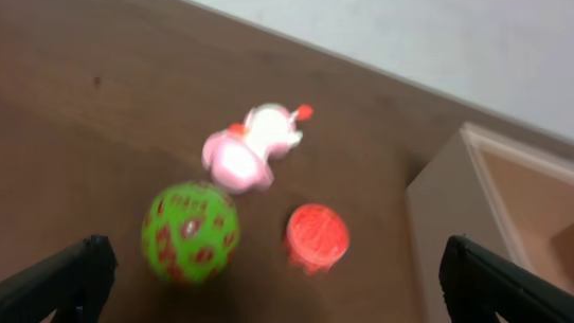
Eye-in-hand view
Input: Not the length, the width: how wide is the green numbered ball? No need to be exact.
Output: Around 62 mm, I'd say.
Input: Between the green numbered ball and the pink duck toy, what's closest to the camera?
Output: the green numbered ball
